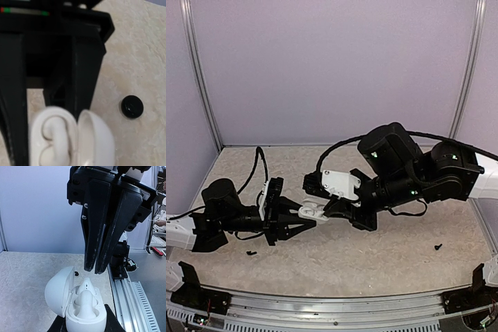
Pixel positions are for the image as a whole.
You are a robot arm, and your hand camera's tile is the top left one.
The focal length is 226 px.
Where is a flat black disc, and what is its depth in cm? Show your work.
Position in the image: (131, 107)
Opposite edges: (123, 98), (140, 115)
Span in the image = sqrt((140 - 123)^2 + (115 - 98)^2) = 24 px
True span: about 4.9 cm
Distance = focal length * true span / span in the image = 226 * 4.9 / 24 = 46.1 cm
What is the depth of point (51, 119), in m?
0.10
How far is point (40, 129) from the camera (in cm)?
10.3
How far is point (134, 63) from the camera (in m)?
0.52
